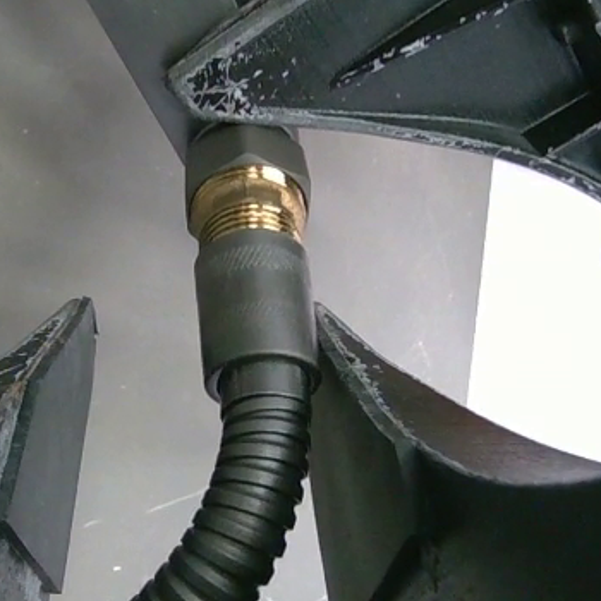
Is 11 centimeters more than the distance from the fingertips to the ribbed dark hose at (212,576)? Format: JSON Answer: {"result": true}
